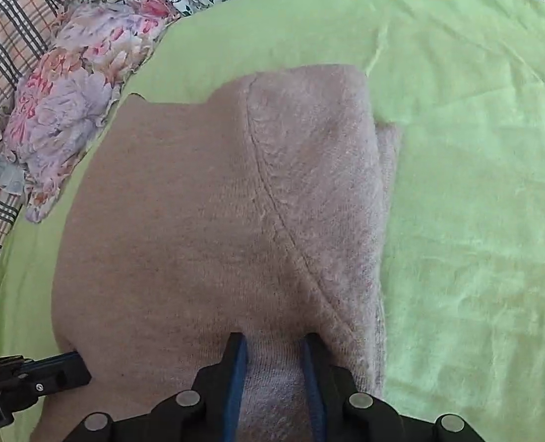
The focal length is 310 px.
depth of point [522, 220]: 12.4 centimetres
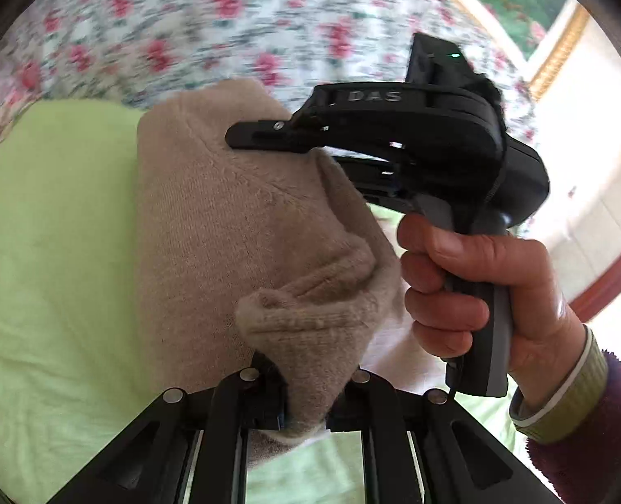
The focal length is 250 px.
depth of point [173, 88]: 23.0 centimetres
